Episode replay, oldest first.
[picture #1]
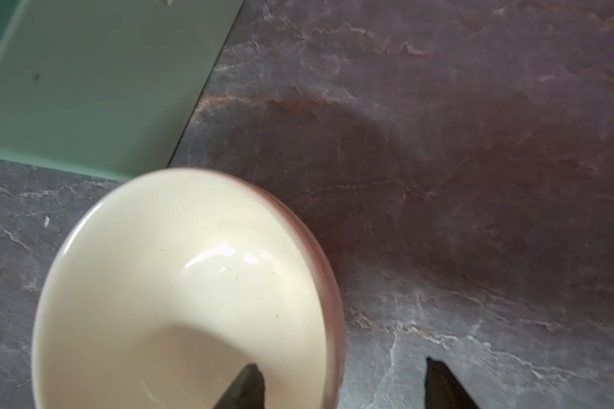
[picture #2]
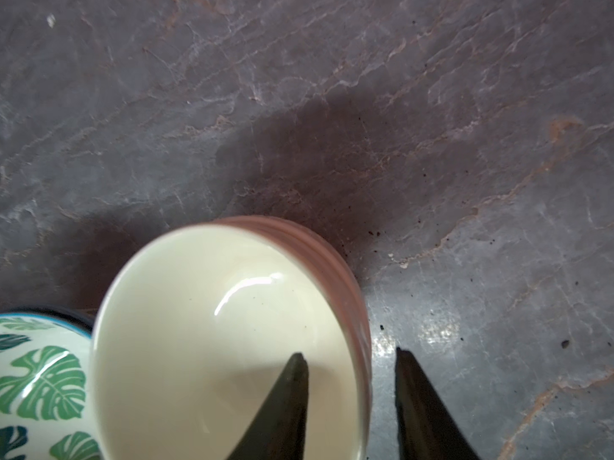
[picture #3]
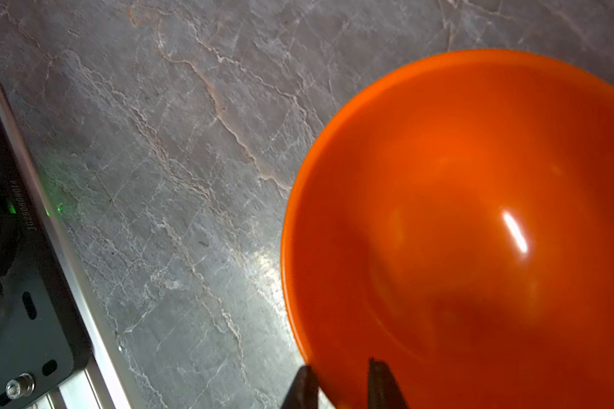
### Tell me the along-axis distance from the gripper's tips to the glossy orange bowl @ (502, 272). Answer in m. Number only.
0.039

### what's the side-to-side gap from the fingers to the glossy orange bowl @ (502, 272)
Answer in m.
0.061 to the right

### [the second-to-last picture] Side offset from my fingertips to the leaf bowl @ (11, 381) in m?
0.202 to the left

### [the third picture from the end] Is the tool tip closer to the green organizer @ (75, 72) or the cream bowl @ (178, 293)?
cream bowl

